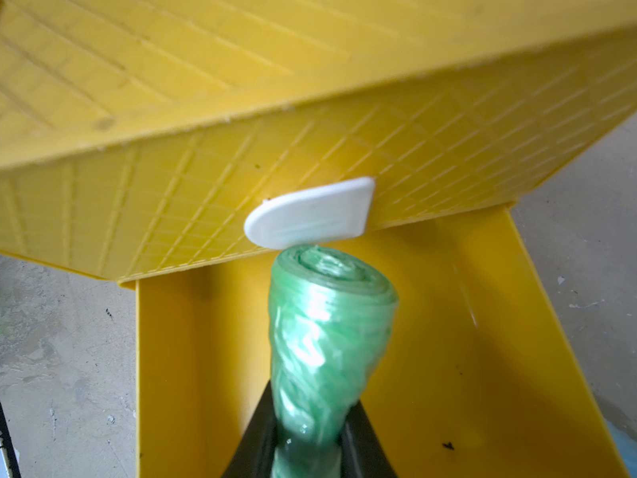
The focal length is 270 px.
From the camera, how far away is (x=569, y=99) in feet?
0.214

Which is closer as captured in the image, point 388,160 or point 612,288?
point 388,160

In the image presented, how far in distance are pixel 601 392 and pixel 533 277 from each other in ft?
0.605

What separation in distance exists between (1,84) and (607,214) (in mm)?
414

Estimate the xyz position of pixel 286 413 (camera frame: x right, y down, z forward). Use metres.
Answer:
(-0.008, 0.041, 0.068)

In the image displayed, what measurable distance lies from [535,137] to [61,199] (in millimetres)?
121

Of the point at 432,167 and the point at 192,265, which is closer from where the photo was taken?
the point at 432,167

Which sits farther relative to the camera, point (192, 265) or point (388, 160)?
point (192, 265)

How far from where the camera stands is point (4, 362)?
25.7 centimetres

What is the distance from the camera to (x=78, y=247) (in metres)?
0.080

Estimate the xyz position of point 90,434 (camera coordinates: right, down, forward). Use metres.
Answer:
(-0.206, 0.165, 0.233)

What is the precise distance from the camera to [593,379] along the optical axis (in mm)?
229

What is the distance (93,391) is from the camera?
0.802ft

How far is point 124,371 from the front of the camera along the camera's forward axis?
249 mm

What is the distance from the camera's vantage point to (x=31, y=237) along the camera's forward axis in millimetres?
70

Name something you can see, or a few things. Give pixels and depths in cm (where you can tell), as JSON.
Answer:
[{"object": "green roll", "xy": [326, 330]}, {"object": "white tab handle", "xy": [309, 213], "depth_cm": 7.0}, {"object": "drawer", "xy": [463, 330]}]

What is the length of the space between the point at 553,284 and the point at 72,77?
1.119 ft

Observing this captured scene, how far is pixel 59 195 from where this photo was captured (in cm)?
5.8
